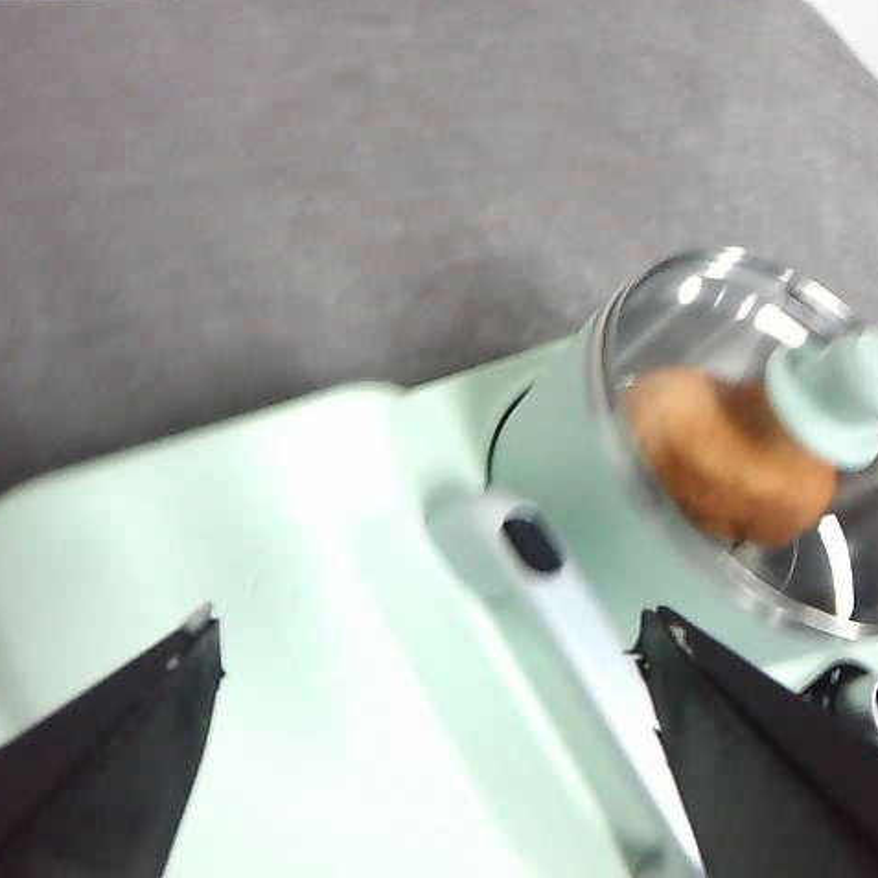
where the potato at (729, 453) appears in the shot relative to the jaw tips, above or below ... above
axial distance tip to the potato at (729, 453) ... 16.5 centimeters
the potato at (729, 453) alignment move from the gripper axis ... right: 10.1 centimeters; down: 3.6 centimeters
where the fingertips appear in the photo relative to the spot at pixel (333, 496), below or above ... below
